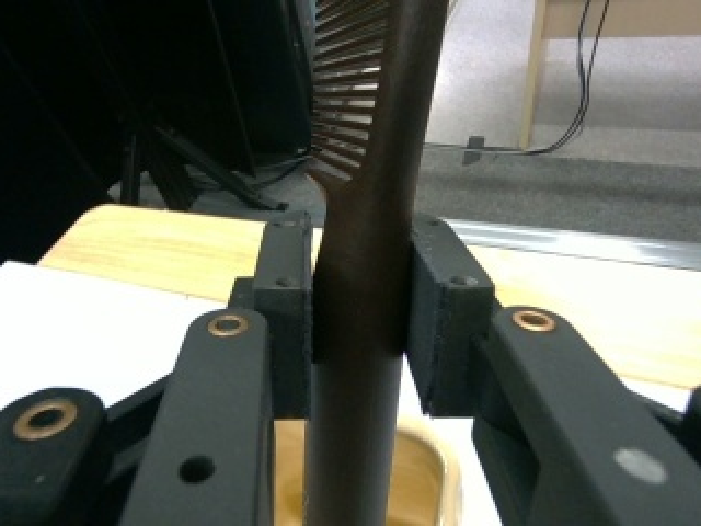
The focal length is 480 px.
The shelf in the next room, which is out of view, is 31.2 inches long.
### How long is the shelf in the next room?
The shelf in the next room is 31.2 inches long.

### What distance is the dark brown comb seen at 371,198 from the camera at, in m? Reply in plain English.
0.090m.

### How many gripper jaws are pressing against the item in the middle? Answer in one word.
Two

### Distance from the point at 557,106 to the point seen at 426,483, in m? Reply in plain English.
I'd say 1.712m.

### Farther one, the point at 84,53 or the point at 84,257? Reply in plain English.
The point at 84,53 is the more distant one.

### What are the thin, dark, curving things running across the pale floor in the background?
They are cables.

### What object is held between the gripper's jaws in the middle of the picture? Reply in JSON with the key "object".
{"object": "comb"}

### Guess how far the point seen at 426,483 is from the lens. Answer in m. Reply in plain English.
Around 0.145m.

